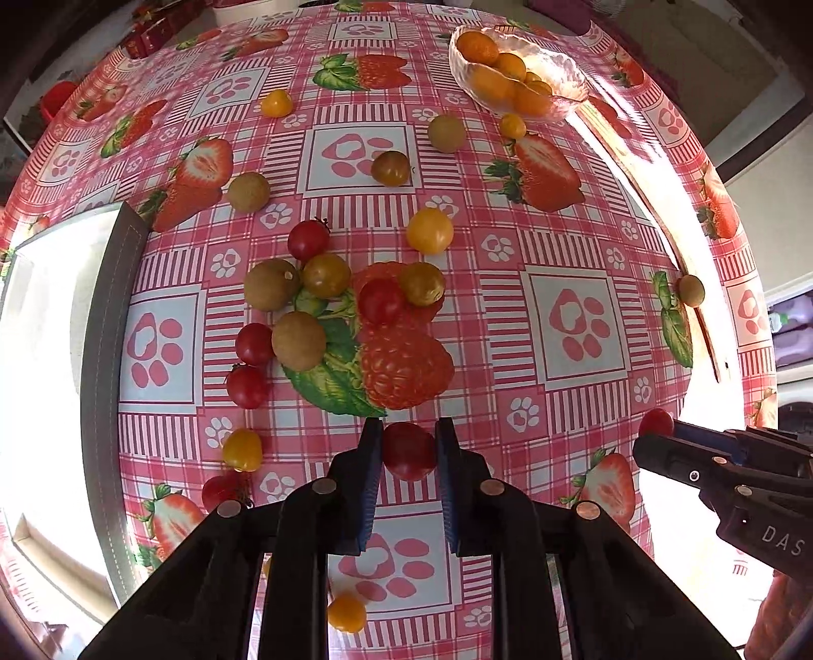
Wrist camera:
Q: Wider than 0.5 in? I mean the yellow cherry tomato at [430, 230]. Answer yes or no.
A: yes
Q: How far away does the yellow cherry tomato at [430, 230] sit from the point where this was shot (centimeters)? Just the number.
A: 15
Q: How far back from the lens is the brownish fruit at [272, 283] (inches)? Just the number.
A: 5
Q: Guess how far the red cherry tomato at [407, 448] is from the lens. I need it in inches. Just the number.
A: 4
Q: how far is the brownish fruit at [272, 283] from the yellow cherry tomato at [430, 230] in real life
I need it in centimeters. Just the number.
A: 8
